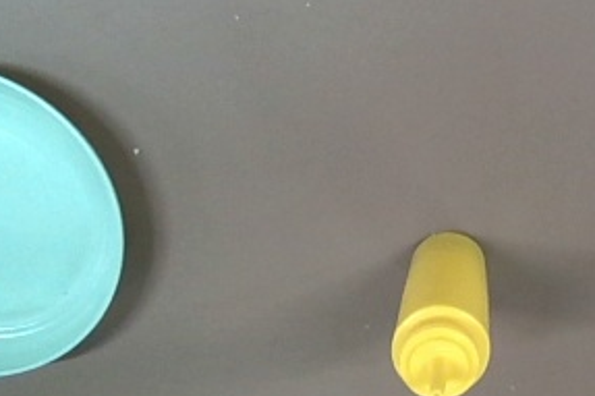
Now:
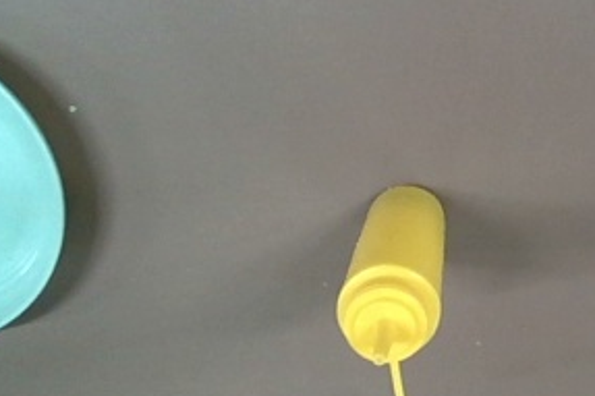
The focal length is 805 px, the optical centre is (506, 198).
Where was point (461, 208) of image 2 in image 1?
[501, 255]
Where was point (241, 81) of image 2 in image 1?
[297, 129]
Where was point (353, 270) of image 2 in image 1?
[406, 310]
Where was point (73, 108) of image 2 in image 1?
[137, 151]
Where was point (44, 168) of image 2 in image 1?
[107, 207]
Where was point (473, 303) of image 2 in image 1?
[509, 348]
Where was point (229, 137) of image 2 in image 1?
[282, 182]
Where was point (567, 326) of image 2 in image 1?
out of view
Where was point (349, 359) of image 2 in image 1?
out of view
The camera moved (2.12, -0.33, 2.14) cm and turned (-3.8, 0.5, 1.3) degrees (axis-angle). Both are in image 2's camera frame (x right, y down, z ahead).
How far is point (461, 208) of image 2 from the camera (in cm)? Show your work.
In image 1: (501, 255)
Lens distortion: small
With the camera's turn undone = (501, 255) rotated by (3.8, -0.5, -1.3) degrees = (495, 202)
Disparity in x = 495 − 461 = 34 px
Pixels from centre = 495 − 506 = -11 px
Depth = (focal length × move right − pixels from centre × move ahead) / disparity = (805 × 2.12 − (-11) × 2.14) / 34 = (1706.6 − (-23.54)) / 34 = 1730.14 / 34 = 50.9 cm
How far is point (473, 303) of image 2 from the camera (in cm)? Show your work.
In image 1: (509, 348)
Lens distortion: small
With the camera's turn undone = (509, 348) rotated by (3.8, -0.5, -1.3) degrees = (505, 293)
Disparity in x = 505 − 473 = 32 px
Pixels from centre = 505 − 506 = -1 px
Depth = (focal length × move right − pixels from centre × move ahead) / disparity = (805 × 2.12 − (-1) × 2.14) / 32 = (1706.6 − (-2.14)) / 32 = 1708.74 / 32 = 53.4 cm
